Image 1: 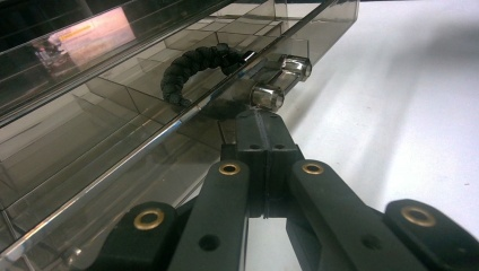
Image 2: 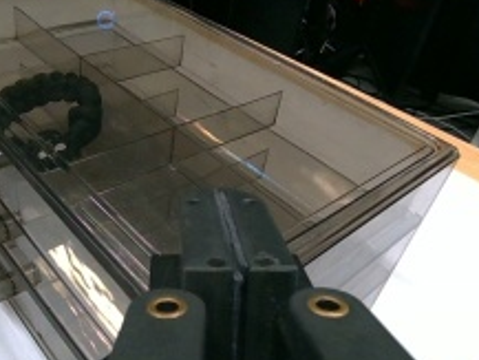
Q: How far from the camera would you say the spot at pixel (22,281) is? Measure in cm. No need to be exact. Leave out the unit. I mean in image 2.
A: 18
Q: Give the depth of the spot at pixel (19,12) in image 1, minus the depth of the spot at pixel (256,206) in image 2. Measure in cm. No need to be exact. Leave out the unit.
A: 136
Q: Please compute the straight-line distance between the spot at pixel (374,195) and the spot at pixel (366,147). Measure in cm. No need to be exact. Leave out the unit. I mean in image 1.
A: 4
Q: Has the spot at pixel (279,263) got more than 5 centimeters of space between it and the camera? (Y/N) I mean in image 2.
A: Y
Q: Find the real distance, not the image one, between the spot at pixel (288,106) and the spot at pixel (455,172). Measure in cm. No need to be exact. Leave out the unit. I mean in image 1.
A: 13
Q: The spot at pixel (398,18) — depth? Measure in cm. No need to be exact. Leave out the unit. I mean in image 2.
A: 187
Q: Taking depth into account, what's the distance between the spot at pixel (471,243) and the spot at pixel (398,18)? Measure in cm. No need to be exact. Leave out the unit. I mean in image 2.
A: 174
